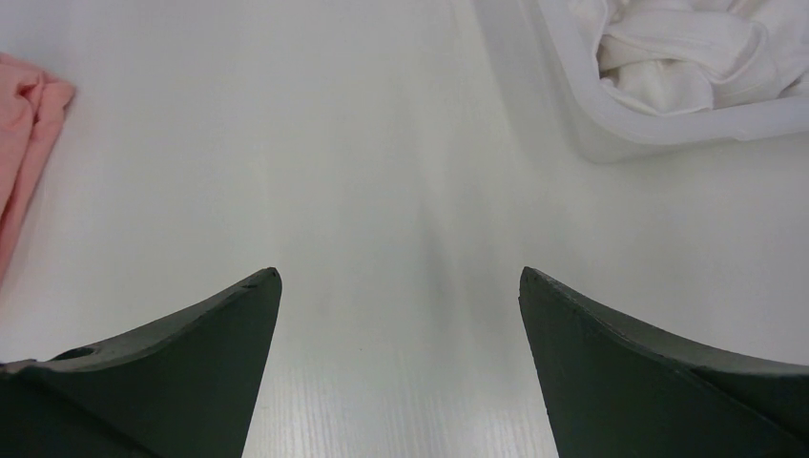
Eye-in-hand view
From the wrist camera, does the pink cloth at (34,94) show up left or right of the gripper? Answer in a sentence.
Relative to the end effector, the pink cloth falls on the left.
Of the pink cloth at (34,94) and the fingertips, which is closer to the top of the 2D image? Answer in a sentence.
The pink cloth at (34,94) is closer to the top edge than the fingertips.
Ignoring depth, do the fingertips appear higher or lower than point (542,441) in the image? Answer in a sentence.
In the image, the fingertips appear higher than point (542,441).
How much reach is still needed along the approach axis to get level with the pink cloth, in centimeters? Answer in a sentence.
Ignoring sideways offset, the pink cloth is ahead of the fingertips along the approach axis by 23.8 centimetres.
